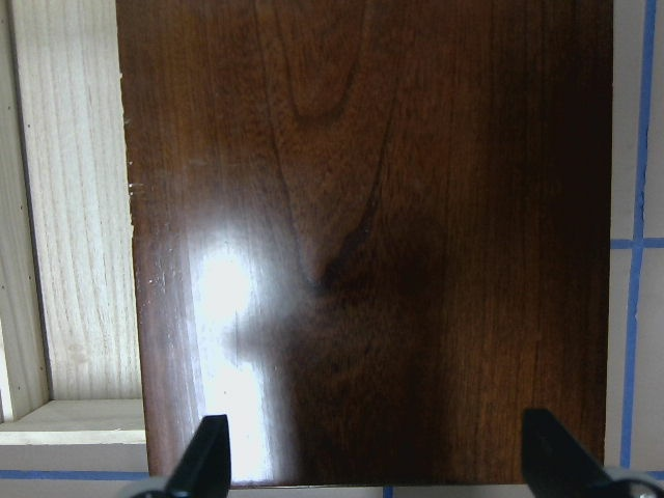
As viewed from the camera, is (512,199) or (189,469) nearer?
(189,469)

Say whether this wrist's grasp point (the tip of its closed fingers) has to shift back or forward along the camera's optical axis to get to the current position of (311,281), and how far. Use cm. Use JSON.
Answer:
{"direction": "forward", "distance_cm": 9.2}

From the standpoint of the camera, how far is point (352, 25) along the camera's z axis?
0.24 metres

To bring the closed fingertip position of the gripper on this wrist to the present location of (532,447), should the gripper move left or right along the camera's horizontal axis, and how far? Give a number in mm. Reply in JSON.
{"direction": "right", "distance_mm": 44}

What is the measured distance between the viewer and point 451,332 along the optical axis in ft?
0.82

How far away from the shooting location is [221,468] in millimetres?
137

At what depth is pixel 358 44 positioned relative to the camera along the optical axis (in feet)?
0.78

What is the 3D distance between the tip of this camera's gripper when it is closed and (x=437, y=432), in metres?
0.11

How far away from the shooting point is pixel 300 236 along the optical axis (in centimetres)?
25.0

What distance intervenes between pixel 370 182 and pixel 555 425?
0.15 meters

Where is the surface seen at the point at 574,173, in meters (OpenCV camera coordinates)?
(0.120, -0.038, 0.243)

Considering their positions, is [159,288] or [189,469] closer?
[189,469]

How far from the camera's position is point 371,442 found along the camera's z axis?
257 millimetres

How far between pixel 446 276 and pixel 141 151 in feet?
0.56

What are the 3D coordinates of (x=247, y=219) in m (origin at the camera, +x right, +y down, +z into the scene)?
(-0.046, -0.015, 0.250)

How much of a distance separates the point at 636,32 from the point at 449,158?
13.77 inches

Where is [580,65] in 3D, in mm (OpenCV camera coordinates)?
(121, -90, 237)

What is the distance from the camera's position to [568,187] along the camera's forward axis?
24.3cm

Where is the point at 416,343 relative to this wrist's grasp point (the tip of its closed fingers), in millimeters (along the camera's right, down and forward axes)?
(30, -8, 92)

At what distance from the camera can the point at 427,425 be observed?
0.26 metres

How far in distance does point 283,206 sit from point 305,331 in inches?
2.62

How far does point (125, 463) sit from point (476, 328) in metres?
0.44

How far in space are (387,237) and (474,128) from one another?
70 millimetres

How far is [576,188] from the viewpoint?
0.24 m

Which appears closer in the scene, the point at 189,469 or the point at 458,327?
the point at 189,469
